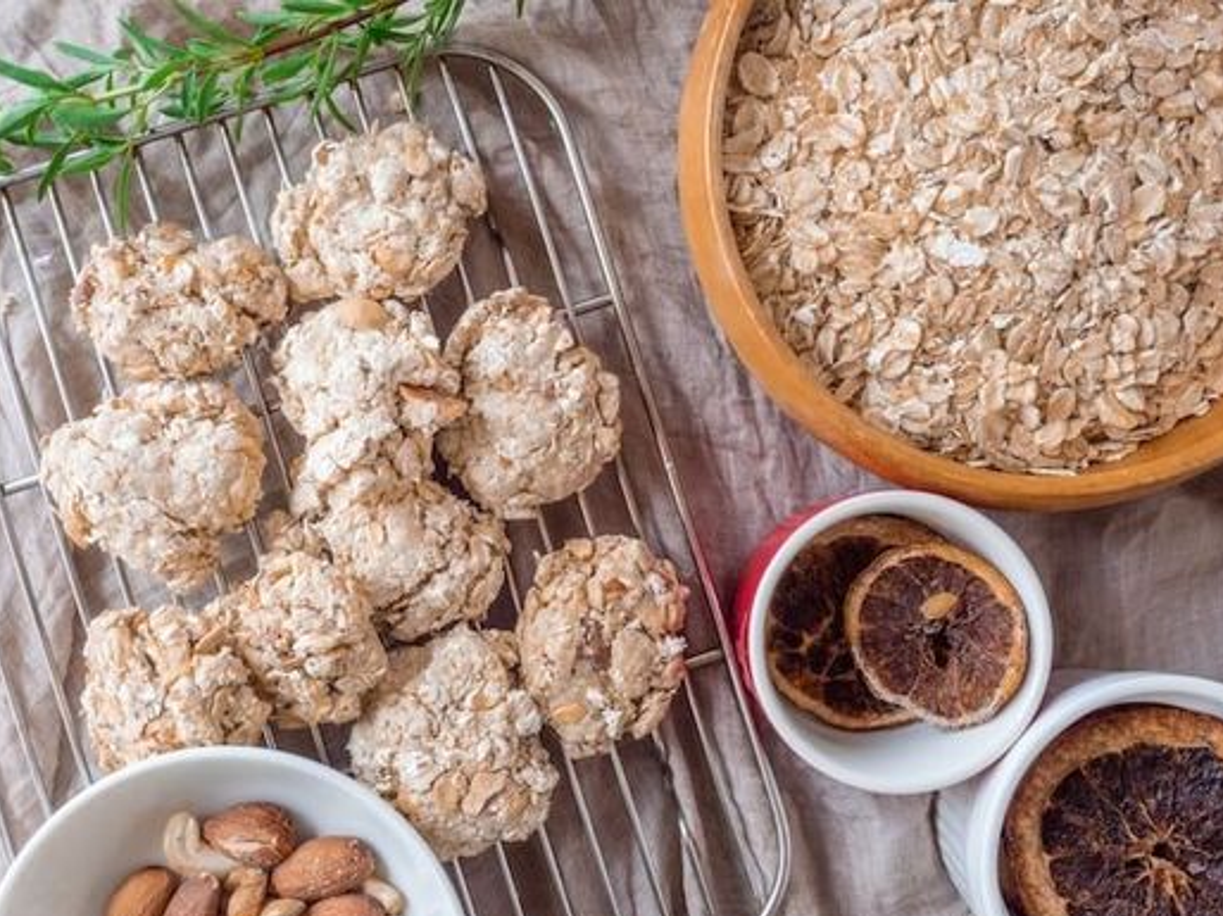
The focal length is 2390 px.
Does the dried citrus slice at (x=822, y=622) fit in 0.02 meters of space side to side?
Nope

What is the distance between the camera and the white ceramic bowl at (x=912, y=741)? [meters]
0.594

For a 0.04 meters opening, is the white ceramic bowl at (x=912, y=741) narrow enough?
Nope

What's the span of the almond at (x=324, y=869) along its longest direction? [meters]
0.025

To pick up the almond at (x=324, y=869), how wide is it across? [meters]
0.014

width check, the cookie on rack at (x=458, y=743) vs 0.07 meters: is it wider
Nope

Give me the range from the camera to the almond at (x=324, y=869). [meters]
0.567

